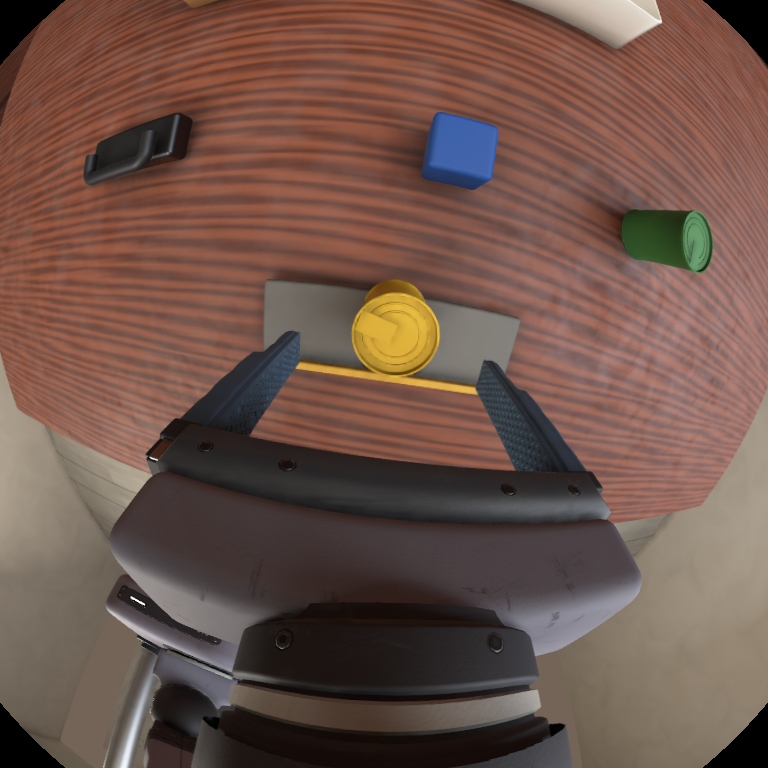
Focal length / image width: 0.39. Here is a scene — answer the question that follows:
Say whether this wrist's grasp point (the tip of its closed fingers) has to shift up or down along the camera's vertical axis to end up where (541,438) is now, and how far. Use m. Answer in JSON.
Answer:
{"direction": "down", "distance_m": 0.040}

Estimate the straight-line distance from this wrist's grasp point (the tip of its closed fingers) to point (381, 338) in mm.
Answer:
24

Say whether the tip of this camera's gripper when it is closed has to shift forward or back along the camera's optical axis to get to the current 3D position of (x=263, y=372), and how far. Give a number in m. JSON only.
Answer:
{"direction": "back", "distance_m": 0.068}

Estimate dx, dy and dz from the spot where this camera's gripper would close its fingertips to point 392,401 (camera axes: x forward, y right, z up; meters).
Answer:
(0.103, 0.004, -0.034)

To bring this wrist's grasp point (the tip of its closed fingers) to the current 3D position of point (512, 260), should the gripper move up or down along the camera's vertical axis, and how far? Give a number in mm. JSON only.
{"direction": "up", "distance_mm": 98}

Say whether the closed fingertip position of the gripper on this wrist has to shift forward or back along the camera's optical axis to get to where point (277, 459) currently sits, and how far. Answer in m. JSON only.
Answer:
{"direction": "back", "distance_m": 0.136}

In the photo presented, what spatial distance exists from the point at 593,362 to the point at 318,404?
31.3cm

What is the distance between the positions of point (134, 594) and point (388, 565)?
1.656 ft

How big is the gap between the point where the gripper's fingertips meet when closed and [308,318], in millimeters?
101

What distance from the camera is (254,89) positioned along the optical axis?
16.9 cm

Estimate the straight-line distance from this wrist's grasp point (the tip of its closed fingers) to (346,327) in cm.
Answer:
7.8

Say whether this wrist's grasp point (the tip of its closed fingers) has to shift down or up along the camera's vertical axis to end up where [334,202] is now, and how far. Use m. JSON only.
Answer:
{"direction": "up", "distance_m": 0.142}

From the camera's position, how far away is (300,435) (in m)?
0.334

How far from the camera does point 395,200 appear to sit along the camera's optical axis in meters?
0.226

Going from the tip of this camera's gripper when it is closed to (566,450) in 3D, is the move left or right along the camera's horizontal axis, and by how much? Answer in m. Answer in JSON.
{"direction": "right", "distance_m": 0.074}

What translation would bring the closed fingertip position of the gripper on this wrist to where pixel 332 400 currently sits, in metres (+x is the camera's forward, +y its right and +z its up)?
(0.105, -0.059, -0.033)

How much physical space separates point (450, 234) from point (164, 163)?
1.007 feet

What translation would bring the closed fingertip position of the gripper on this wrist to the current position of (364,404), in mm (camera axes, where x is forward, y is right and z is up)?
(106, -25, -38)

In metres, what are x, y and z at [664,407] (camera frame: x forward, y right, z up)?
(0.309, 0.417, -0.035)

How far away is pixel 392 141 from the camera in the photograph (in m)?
0.201
